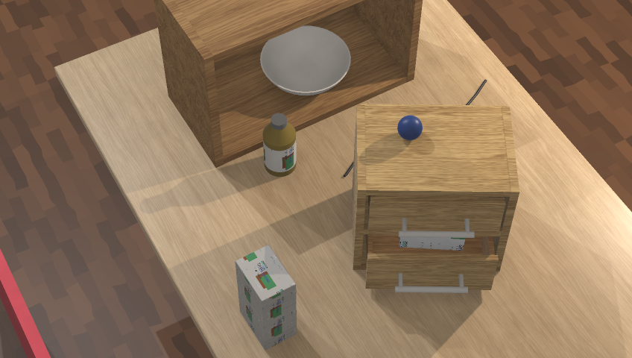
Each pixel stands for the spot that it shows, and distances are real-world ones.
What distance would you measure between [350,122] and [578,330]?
61.5 centimetres

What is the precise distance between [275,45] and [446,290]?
66.8cm

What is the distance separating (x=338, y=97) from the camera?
2315 mm

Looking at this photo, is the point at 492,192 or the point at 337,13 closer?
the point at 492,192

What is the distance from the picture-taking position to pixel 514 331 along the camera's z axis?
6.620 feet

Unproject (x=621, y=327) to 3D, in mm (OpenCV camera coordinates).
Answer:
(541, 263, 2023)

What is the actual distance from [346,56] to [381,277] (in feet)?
1.721

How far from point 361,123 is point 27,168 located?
138.2 cm

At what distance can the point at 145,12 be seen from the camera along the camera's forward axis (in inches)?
134.37

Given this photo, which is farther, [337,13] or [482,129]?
[337,13]

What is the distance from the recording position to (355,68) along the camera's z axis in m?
2.362

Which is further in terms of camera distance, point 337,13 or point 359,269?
point 337,13

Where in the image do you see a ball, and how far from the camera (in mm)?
[410, 127], 1924 mm

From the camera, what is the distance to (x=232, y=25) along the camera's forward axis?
2.029 m

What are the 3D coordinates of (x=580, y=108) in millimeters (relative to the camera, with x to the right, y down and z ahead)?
(738, -197, 3199)

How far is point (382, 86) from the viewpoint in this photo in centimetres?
233.3

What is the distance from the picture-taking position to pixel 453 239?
206.8 cm

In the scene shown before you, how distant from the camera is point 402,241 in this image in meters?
2.085

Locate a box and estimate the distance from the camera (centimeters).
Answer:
(267,297), 186.2 centimeters
